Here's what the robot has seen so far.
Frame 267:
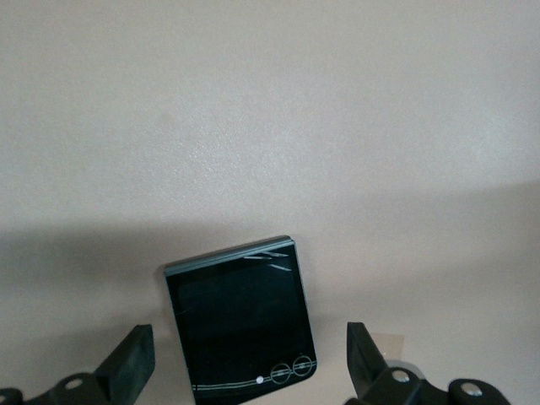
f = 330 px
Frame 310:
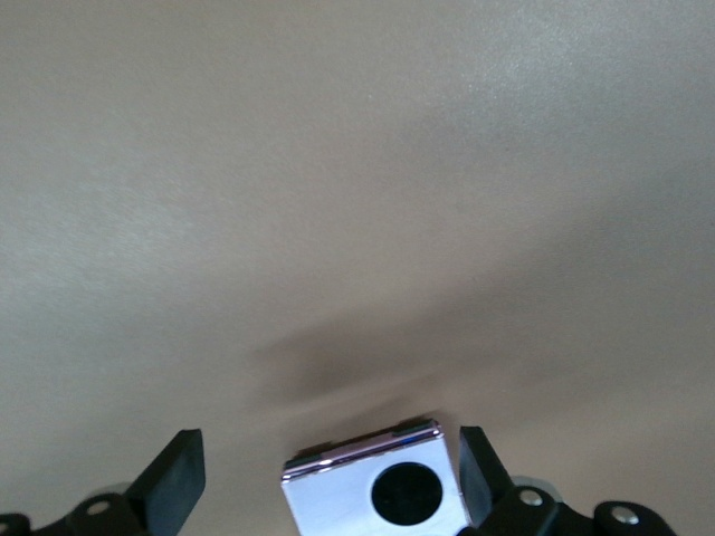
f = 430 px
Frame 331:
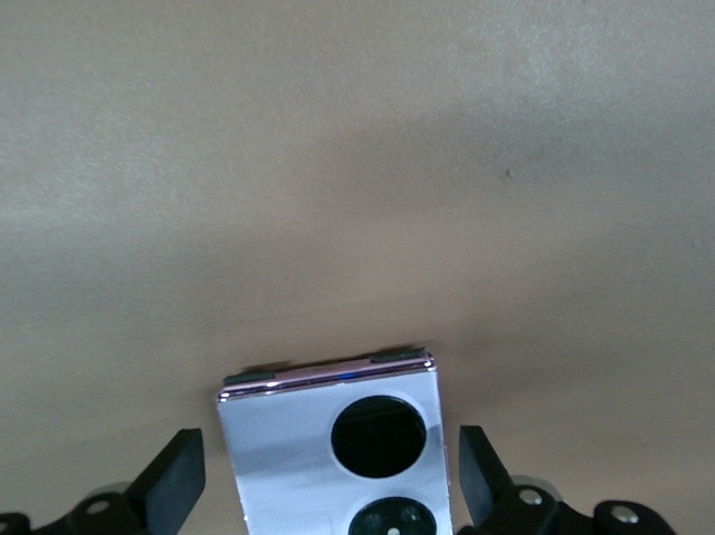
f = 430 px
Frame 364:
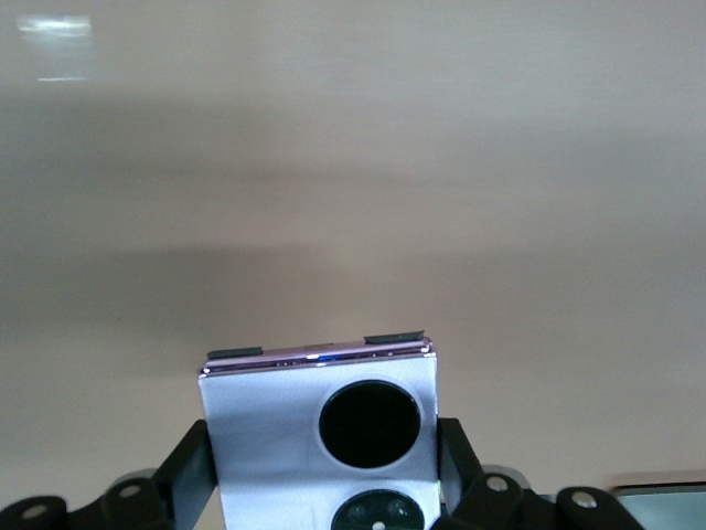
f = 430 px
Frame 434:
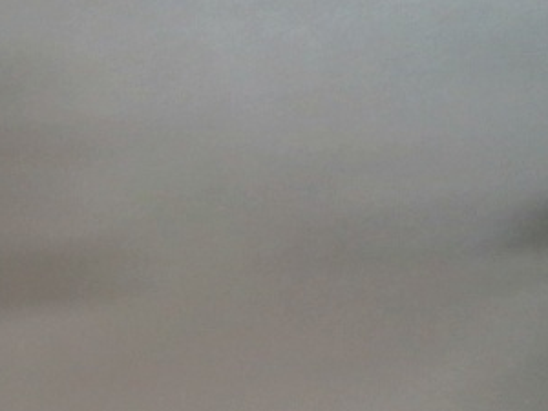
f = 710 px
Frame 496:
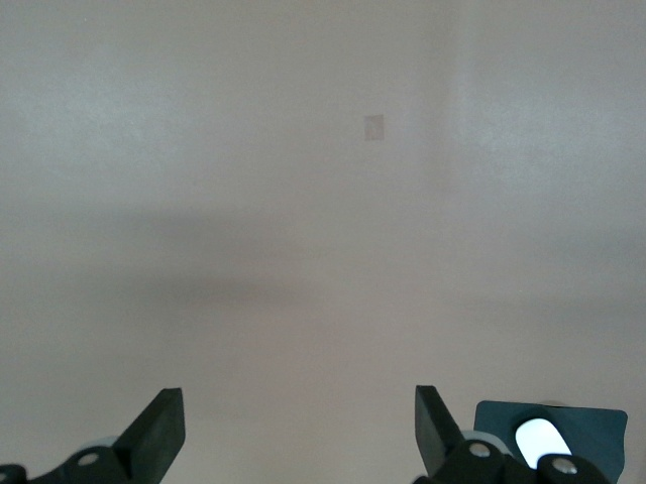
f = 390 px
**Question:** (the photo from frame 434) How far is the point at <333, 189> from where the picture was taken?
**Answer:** 41.9 cm

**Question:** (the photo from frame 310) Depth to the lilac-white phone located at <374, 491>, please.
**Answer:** 19.0 cm

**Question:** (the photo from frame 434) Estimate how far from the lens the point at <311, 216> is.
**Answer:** 41.9 cm

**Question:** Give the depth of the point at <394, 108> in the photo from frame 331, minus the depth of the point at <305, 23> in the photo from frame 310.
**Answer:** -3.0 cm

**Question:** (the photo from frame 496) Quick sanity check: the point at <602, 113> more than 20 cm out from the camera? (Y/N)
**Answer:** Y

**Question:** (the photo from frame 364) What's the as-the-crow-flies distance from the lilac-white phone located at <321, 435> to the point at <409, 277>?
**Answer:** 17.7 cm

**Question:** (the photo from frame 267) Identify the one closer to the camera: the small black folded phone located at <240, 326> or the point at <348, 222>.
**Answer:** The small black folded phone located at <240, 326>

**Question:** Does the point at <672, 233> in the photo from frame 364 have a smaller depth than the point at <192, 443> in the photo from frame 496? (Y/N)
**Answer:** Y

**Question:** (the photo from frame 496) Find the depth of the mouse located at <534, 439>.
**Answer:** 52.5 cm

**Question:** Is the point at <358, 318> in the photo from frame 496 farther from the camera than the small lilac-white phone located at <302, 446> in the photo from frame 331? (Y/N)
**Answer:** Y

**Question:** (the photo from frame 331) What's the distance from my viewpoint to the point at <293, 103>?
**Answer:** 13.2 cm

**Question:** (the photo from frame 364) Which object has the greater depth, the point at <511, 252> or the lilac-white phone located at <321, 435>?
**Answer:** The point at <511, 252>

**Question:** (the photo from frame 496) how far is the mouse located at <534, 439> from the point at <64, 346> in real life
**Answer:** 66.5 cm

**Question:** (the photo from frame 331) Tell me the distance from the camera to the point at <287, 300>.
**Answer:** 14.7 cm

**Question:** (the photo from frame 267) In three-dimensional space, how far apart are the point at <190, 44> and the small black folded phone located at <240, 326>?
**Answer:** 15.9 cm

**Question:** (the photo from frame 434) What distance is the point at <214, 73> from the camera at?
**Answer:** 38.1 cm

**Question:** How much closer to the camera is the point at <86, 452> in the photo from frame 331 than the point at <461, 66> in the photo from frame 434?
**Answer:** 26.7 cm

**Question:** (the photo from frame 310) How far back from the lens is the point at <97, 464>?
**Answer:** 19.6 cm

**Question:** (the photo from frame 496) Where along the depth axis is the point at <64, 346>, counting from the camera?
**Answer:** 55.0 cm

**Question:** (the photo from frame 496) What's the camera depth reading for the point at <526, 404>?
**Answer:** 53.3 cm

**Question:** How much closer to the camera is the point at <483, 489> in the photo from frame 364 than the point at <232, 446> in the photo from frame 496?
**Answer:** 46.3 cm

